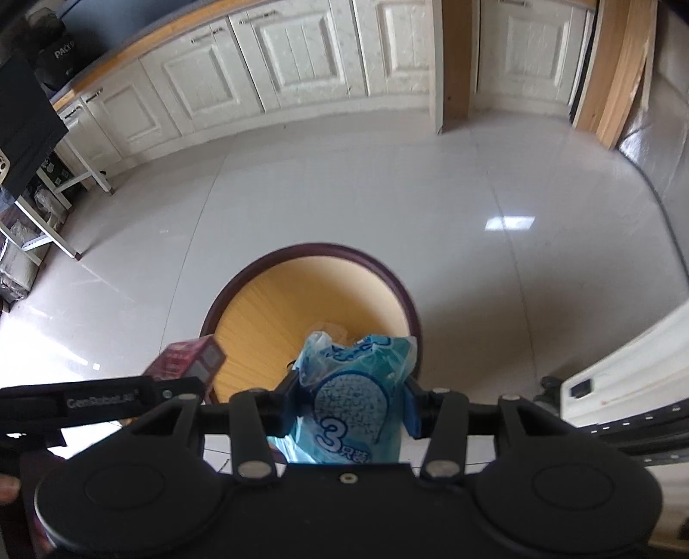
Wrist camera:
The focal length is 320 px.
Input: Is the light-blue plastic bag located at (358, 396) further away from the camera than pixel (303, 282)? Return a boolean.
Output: false
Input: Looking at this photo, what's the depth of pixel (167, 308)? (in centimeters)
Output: 69.5 centimeters
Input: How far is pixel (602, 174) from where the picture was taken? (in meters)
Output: 0.669 meters
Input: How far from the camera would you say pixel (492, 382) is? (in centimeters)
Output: 50.8 centimeters
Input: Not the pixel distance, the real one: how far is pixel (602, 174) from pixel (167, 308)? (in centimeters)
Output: 124.3 centimeters
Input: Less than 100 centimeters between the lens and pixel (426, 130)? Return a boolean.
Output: true
